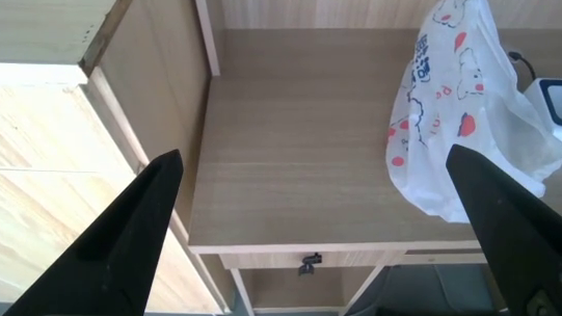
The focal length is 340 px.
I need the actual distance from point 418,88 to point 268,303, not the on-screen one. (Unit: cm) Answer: The distance is about 73.5 centimeters.
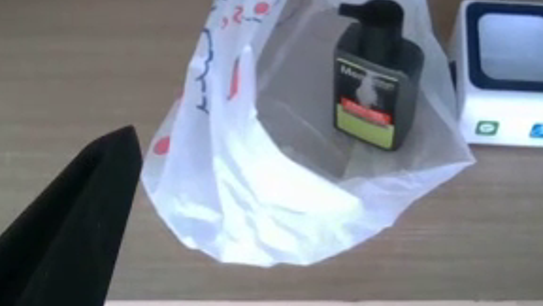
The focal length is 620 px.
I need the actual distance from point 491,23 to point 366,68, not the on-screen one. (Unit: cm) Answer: The distance is about 14.0 centimeters.
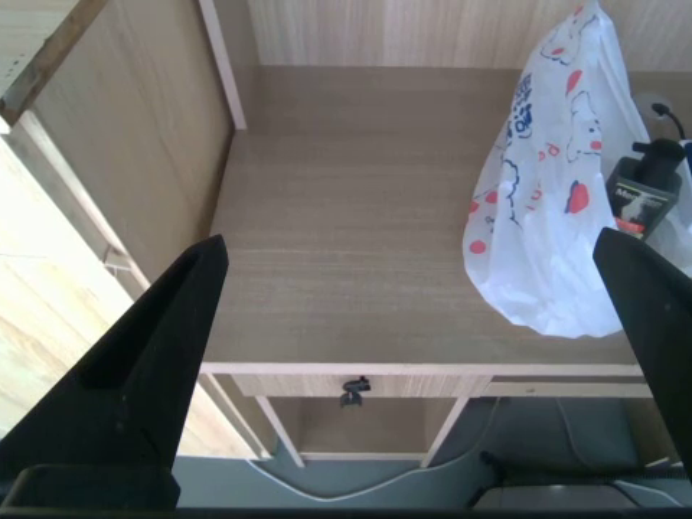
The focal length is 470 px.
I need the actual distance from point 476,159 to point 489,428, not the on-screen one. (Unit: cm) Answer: The distance is about 74.3 centimeters.
